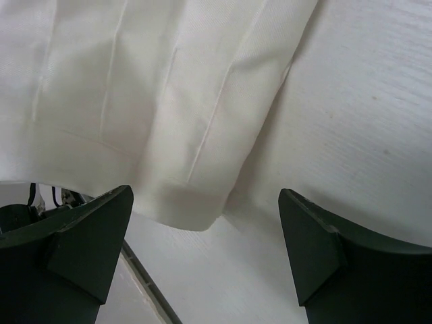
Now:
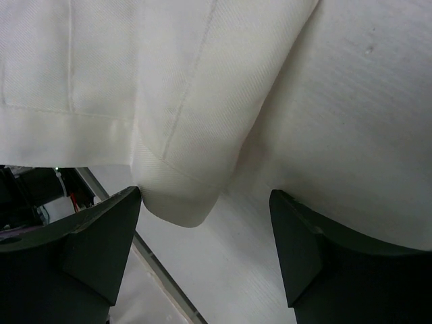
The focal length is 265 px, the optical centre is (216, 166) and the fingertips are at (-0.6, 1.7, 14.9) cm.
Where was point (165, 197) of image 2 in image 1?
[171, 205]
